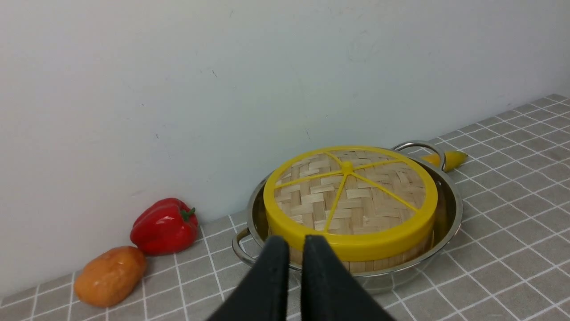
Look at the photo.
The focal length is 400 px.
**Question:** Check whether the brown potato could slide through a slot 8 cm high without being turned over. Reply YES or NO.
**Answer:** YES.

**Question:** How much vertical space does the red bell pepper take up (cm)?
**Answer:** Approximately 7.0 cm.

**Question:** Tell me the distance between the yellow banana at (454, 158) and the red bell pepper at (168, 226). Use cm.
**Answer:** Approximately 46.8 cm.

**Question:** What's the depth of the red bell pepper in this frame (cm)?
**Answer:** Approximately 56.6 cm.

